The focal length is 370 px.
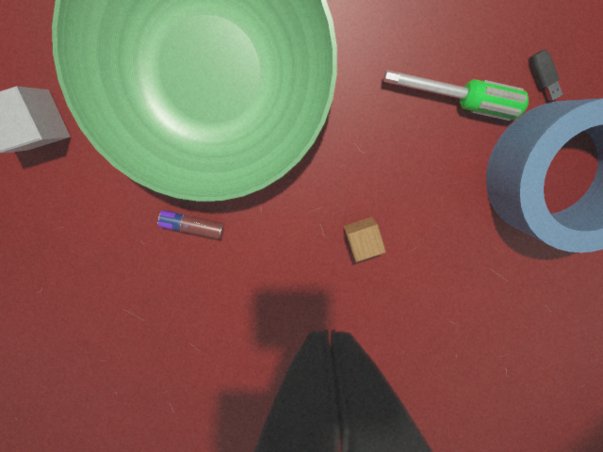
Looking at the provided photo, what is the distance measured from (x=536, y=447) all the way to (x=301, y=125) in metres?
0.414

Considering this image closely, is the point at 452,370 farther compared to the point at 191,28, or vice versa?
the point at 452,370

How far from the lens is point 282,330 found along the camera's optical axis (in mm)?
342

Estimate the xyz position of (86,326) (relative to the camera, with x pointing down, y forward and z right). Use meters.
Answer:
(0.092, 0.337, -0.197)

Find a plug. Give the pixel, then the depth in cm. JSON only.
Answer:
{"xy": [545, 73], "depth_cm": 27.4}

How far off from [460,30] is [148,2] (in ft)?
0.739

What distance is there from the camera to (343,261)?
32.4 centimetres

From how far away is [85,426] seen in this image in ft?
1.210

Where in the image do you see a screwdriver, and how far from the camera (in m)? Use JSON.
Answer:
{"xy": [471, 94], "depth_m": 0.267}

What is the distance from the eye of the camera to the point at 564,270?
1.087ft

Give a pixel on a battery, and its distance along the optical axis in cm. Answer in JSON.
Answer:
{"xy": [190, 224], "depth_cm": 29.7}

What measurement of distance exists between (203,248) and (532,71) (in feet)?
0.973

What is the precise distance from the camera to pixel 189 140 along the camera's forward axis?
0.935 ft

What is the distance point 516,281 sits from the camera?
33.3 cm

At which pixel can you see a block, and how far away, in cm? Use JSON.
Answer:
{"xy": [365, 239], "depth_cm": 29.2}

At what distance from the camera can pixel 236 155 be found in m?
0.283

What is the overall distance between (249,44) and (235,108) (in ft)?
0.152

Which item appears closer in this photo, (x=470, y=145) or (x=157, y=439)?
(x=470, y=145)

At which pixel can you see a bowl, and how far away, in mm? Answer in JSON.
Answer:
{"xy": [198, 88], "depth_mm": 277}

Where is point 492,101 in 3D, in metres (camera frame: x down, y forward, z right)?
(-0.091, 0.267, 0.139)

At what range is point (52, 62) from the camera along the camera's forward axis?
0.274 m
